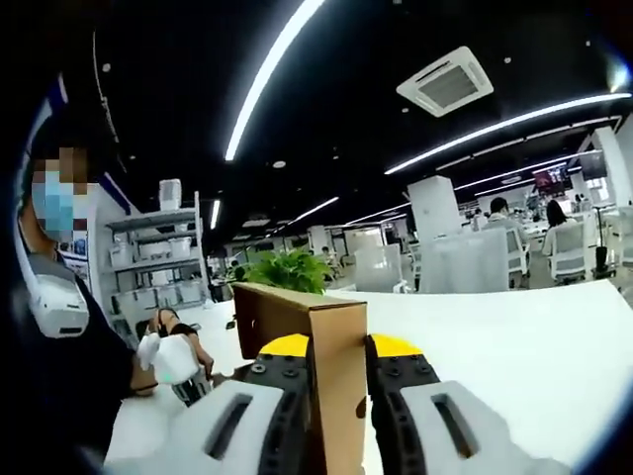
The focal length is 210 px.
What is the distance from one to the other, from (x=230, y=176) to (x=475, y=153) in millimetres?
4855

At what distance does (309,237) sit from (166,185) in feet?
11.793

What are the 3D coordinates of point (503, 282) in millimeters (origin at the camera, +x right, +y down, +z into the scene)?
(708, 169, 635)

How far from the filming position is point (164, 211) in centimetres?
177.9

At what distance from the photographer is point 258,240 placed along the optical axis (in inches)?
197.79

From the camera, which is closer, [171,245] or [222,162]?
[171,245]

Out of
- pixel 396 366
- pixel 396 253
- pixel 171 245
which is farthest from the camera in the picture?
pixel 171 245

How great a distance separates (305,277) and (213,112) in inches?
87.50

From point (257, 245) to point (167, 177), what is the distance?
2.793 metres

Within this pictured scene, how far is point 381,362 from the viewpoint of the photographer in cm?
7.6

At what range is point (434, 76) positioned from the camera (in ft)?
4.704

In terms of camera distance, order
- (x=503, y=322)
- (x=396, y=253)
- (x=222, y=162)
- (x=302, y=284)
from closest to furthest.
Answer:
(x=503, y=322) < (x=302, y=284) < (x=396, y=253) < (x=222, y=162)

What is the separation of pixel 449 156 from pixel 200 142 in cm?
444.7

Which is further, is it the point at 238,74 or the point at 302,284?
the point at 238,74

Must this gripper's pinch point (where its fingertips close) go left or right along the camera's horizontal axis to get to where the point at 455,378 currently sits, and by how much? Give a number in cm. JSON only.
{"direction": "right", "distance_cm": 22.0}

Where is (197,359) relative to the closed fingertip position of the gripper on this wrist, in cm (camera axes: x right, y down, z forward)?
(-22.9, 13.4, 11.4)

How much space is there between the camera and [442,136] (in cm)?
277.0

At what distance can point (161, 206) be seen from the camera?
5.902ft

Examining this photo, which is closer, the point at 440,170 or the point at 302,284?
the point at 302,284

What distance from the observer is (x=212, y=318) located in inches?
41.71

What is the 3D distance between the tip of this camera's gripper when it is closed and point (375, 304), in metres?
0.855

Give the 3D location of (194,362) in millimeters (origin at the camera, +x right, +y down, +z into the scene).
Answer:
(-209, 183, 224)

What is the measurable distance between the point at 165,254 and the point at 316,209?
3643 mm

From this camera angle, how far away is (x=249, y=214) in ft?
15.730

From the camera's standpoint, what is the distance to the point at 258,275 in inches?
29.31

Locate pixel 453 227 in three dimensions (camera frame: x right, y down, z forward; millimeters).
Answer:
(2950, -355, 4484)

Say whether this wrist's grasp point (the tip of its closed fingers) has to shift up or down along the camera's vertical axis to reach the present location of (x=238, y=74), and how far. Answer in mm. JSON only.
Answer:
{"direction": "up", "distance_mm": 1641}
